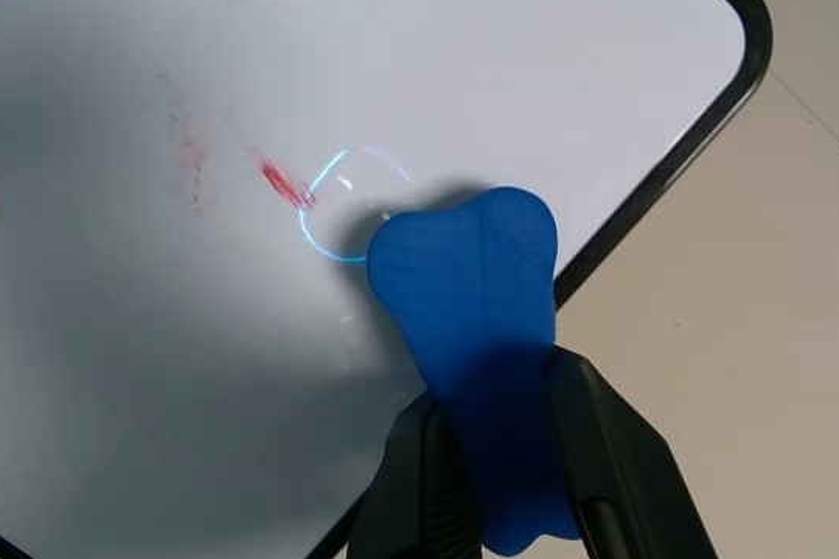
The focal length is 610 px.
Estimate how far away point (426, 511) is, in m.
0.10
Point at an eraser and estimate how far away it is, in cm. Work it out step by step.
Position in the image: (476, 302)
Endpoints: (450, 208), (537, 538)
Span in the image = √((537 − 450)² + (538 − 208)²) = 341 px
True span ≈ 7.5 cm
Depth = focal length × true span / span in the image = 610 × 7.5 / 341 = 13.4 cm
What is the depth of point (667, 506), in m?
0.09
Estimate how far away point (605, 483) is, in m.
0.09
